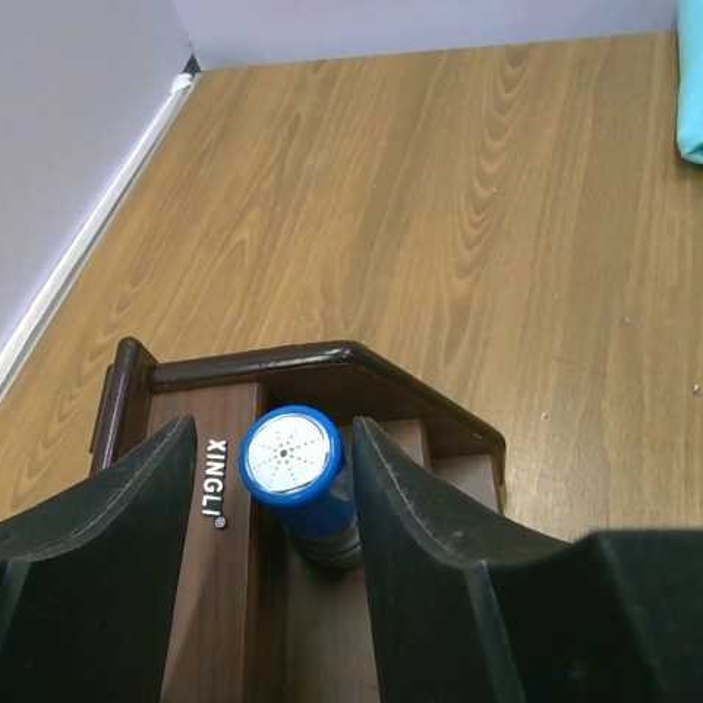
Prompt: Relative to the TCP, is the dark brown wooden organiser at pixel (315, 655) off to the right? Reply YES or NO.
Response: YES

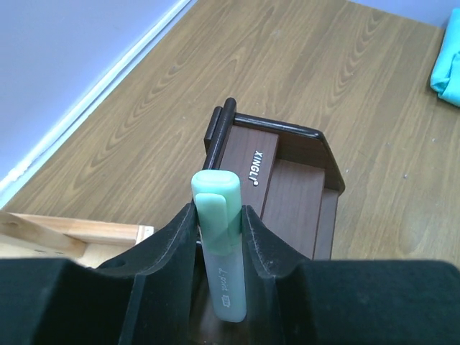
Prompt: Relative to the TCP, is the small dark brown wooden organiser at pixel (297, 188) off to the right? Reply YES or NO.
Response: YES

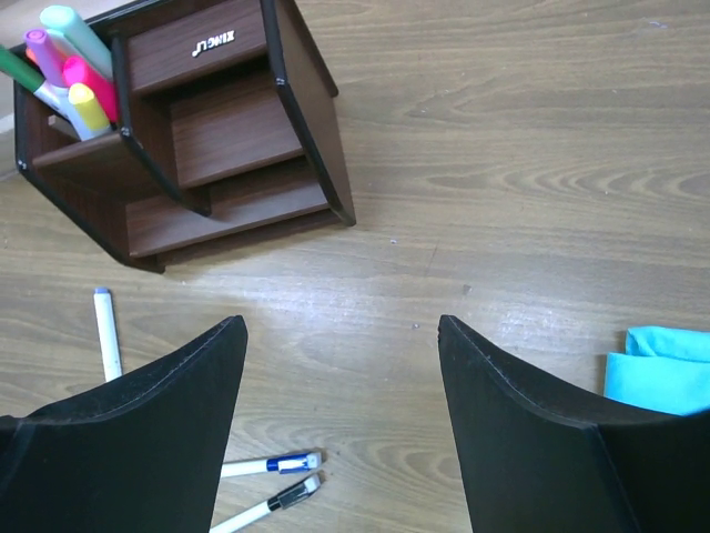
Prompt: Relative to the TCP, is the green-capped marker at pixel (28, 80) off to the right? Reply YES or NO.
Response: NO

